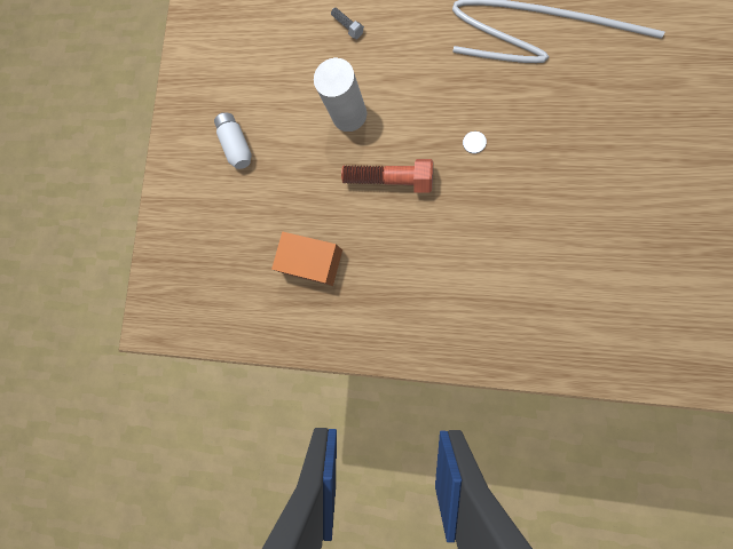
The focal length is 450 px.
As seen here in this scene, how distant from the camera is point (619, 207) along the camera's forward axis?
351 mm

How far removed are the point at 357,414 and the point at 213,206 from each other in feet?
2.913

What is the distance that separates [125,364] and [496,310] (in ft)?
4.168

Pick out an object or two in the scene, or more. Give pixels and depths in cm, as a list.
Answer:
- bolt [393,175]: 36.4 cm
- coin [474,142]: 37.5 cm
- cylinder [340,94]: 33.8 cm
- plug [233,141]: 39.1 cm
- block [307,259]: 36.1 cm

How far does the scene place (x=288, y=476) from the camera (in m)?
1.185

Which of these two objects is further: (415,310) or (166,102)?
(166,102)

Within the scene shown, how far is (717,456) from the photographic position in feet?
3.372

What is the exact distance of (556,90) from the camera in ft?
1.218

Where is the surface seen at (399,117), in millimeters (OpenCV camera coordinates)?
(29, -138, 391)

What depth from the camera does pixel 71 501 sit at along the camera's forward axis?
127.7cm

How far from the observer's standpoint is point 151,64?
1.427 m

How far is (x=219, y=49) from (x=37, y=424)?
1.398 meters

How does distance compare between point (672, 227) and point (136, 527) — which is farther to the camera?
point (136, 527)

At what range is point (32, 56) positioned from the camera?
151.1cm

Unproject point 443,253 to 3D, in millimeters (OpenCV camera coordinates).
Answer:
(64, -18, 369)

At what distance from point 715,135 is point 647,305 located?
144mm

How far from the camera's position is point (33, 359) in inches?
53.46
